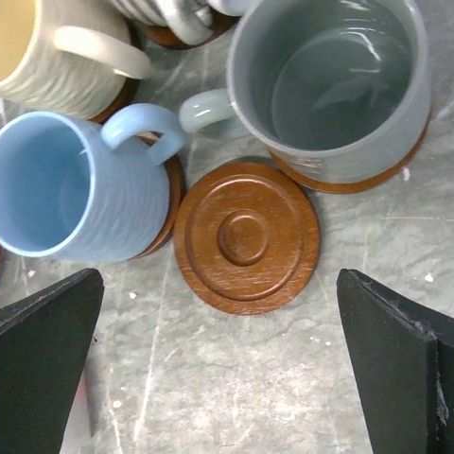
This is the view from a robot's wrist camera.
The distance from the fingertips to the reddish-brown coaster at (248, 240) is 0.148 meters.
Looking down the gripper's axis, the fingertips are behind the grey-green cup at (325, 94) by 0.160 meters.
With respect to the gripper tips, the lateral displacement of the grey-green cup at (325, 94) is 0.066 meters right.
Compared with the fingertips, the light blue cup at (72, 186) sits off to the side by 0.127 meters left.
